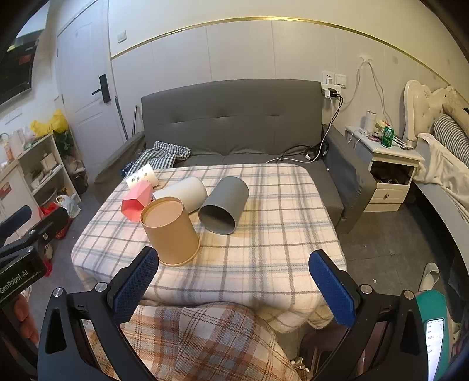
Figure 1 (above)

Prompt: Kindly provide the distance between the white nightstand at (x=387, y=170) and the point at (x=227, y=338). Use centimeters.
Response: 135.4

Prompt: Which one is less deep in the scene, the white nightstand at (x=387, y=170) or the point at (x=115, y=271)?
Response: point at (x=115, y=271)

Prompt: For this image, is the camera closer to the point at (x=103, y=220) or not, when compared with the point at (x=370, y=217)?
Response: Yep.

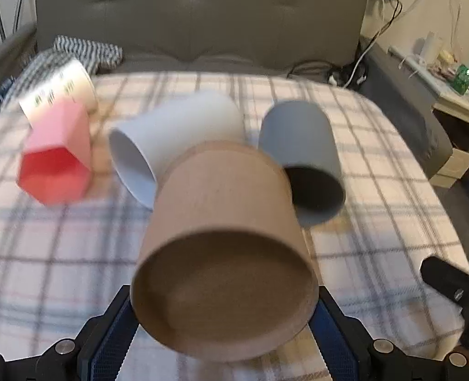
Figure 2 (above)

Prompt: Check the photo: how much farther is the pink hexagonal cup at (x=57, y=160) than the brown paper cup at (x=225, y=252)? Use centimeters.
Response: 11.6

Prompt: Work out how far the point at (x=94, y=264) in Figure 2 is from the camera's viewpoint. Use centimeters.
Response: 18.7

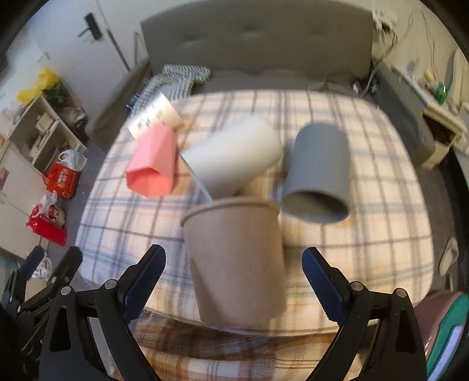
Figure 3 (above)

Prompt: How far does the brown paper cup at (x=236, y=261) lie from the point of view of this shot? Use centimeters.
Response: 11.2

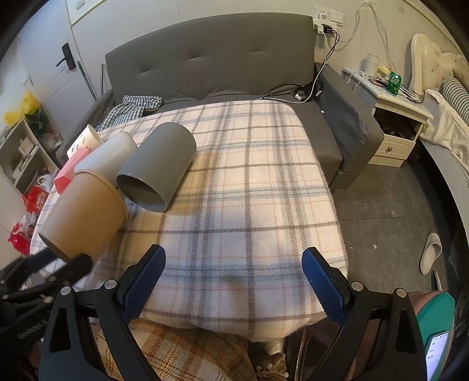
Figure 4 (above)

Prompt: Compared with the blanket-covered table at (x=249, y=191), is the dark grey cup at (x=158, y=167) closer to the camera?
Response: Yep.

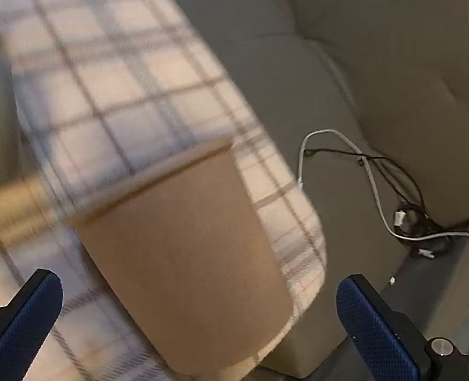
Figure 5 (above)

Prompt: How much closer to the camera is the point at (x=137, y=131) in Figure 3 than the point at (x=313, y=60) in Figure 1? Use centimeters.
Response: 53.4

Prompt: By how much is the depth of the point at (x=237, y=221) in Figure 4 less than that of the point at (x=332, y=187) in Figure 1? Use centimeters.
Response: 56.0

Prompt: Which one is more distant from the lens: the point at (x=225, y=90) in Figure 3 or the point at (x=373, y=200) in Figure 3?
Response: point at (x=225, y=90) in Figure 3

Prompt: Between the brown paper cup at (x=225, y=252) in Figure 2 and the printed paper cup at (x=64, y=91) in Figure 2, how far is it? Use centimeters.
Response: 26.9

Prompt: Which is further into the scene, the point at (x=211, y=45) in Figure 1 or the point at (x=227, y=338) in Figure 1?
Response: point at (x=211, y=45) in Figure 1

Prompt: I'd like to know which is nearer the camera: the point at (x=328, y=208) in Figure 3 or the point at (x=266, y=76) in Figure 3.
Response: point at (x=328, y=208) in Figure 3

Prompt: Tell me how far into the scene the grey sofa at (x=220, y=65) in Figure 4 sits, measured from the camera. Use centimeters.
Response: 70.5

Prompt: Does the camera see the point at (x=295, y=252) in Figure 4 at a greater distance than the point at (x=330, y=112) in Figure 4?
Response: Nope.

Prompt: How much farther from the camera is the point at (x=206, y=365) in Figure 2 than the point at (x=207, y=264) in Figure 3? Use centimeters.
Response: 3.4

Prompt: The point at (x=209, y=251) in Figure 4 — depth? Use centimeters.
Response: 17.8

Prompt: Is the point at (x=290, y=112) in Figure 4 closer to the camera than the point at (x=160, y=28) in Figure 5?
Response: Nope.

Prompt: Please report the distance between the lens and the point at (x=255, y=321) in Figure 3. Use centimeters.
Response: 9.9

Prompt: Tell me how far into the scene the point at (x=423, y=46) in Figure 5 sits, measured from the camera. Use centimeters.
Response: 57.2

